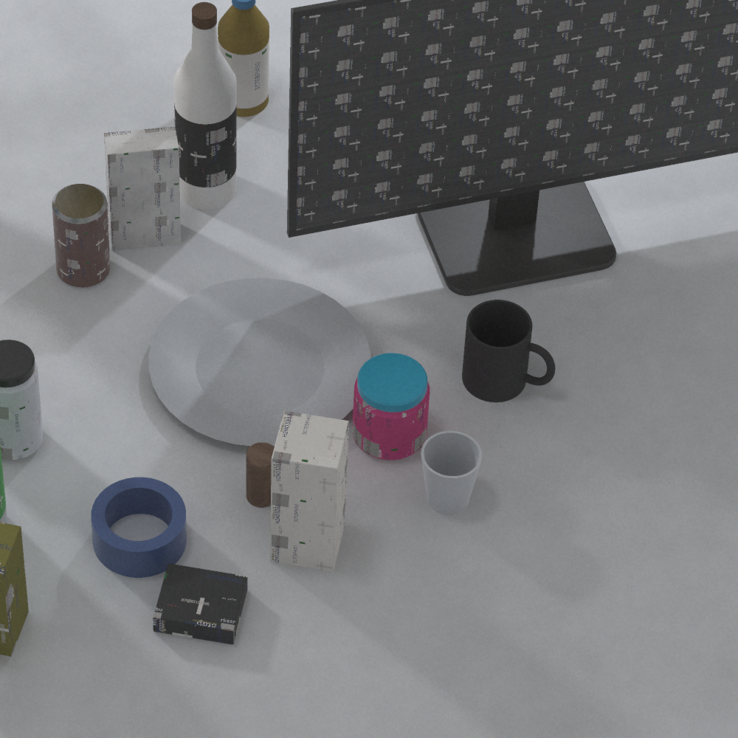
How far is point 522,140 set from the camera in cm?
360.8

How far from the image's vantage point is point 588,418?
3.551 metres

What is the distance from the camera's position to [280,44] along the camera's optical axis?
395.3 centimetres

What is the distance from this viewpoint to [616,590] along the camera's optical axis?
11.113ft

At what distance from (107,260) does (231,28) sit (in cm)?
34.9

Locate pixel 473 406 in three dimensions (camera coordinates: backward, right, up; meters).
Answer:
(-3.557, 0.124, -0.044)

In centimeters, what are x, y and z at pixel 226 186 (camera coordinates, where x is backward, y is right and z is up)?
(-373.7, -17.7, 22.8)

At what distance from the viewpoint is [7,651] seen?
3292mm

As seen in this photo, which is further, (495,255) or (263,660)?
(495,255)

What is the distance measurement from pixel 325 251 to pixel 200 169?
185 millimetres

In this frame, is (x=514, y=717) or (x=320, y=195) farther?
(x=320, y=195)

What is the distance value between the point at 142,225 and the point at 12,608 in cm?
61.2

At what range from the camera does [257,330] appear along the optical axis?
361.9cm

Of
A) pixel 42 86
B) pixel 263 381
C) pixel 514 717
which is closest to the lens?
pixel 514 717

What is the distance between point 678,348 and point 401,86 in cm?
47.7

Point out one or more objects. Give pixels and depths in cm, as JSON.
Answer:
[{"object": "bottle", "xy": [206, 117], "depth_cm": 363.1}]

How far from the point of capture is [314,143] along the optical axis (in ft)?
11.510

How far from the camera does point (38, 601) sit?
335.0 centimetres
